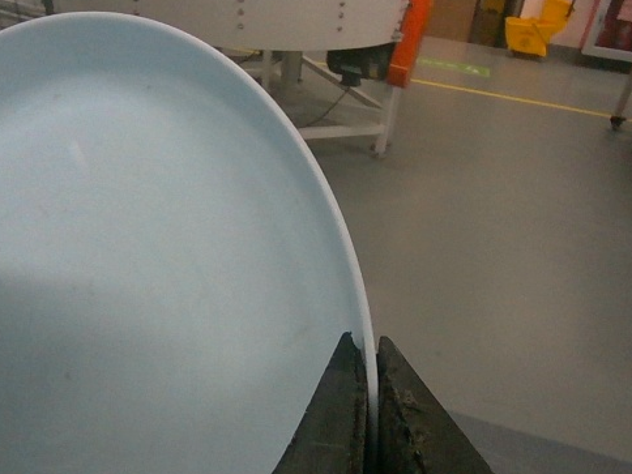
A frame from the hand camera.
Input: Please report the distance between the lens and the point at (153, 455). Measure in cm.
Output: 12.0
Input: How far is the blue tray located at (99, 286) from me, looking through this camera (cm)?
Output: 13.4
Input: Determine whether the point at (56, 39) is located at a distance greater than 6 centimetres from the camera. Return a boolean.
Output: True
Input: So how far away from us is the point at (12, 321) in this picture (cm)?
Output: 14.1
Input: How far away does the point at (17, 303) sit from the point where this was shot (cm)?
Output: 14.2
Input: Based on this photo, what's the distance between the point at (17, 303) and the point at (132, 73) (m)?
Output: 0.070
